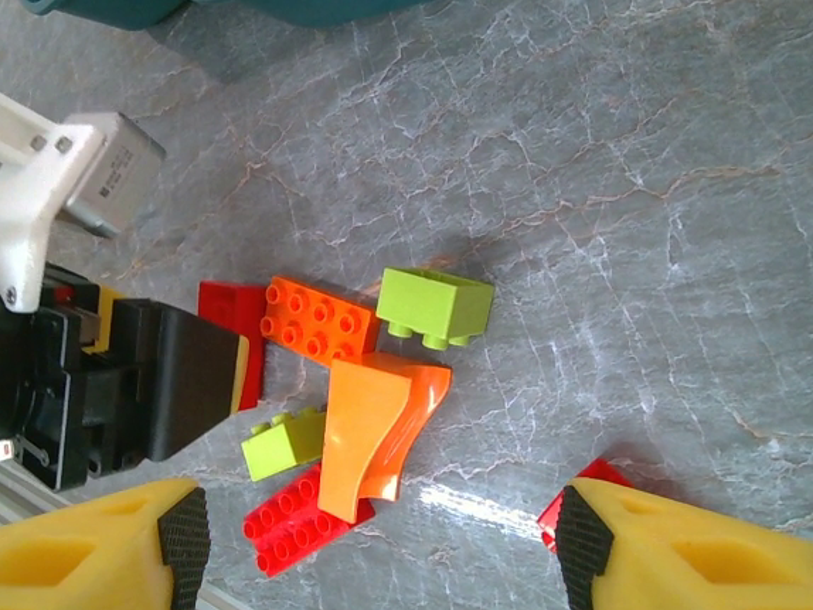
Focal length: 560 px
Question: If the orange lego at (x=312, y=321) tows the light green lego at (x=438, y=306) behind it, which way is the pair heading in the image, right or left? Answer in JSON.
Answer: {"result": "left"}

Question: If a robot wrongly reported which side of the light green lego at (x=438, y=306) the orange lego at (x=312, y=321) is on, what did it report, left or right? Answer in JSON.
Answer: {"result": "right"}

